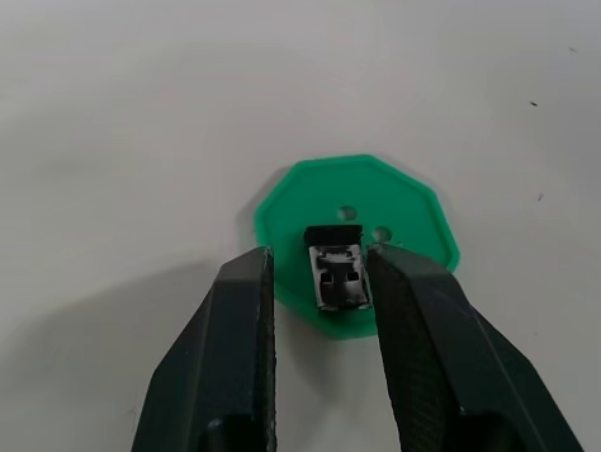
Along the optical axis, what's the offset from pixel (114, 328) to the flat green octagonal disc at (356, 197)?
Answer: 0.8 inches.
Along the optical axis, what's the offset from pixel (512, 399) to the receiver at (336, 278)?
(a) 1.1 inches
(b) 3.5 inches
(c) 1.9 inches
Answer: (c)
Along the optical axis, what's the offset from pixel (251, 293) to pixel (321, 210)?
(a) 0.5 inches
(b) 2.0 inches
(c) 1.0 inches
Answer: (b)
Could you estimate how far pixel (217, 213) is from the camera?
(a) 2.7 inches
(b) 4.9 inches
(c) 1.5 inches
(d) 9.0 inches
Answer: (b)
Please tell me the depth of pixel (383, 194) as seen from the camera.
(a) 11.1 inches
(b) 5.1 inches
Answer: (b)
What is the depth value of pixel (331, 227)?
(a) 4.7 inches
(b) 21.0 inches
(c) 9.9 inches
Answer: (a)
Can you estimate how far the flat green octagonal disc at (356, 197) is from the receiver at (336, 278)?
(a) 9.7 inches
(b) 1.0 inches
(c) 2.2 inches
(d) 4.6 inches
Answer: (b)
